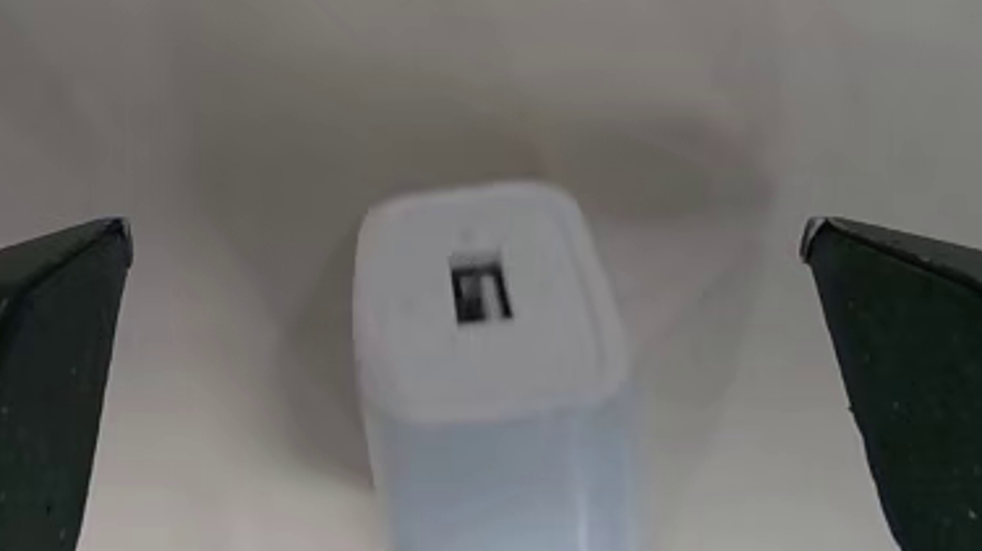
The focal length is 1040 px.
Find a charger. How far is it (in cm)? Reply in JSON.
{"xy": [494, 447], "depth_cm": 8.8}
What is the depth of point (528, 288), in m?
0.093
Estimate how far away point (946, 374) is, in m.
0.079
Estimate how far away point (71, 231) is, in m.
0.089
